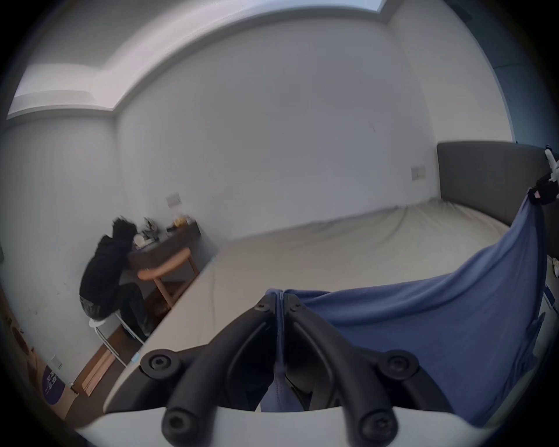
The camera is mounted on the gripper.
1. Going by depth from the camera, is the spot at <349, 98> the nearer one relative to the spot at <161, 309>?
yes
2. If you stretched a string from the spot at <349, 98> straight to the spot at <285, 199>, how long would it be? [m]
0.951 meters
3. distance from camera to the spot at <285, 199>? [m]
1.250 meters
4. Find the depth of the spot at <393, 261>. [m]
0.604 meters
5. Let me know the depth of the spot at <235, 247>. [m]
1.217 meters
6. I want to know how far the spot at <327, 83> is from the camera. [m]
0.915 meters
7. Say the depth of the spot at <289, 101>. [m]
0.999 meters
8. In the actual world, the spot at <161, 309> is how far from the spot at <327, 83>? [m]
2.432 meters
